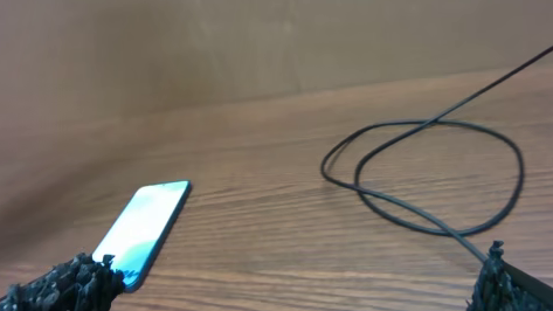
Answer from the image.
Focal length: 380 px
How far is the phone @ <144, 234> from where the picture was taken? 0.416 m
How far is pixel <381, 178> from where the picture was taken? 0.403 m
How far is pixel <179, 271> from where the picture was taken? 0.367 m
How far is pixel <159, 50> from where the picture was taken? 0.679 m
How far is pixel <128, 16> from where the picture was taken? 0.658 m
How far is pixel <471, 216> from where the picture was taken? 0.328 m
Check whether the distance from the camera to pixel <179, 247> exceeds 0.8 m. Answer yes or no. no
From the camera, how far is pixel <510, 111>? 0.446 m
